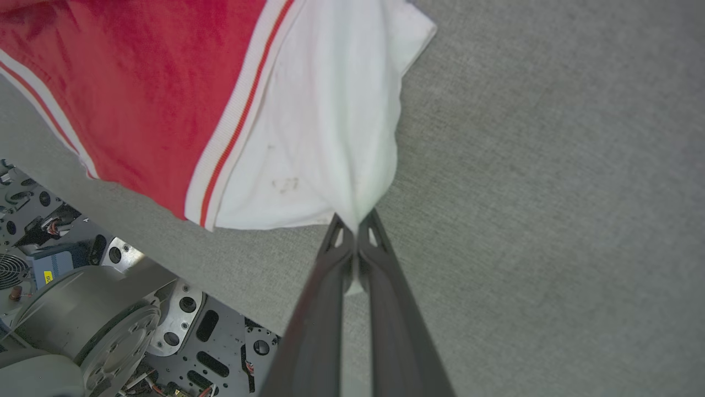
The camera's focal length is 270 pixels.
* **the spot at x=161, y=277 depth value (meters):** 0.403
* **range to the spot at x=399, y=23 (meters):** 0.128
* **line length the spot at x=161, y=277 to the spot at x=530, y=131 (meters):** 0.492
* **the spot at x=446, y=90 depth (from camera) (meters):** 0.136
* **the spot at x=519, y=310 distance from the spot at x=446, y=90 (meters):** 0.126
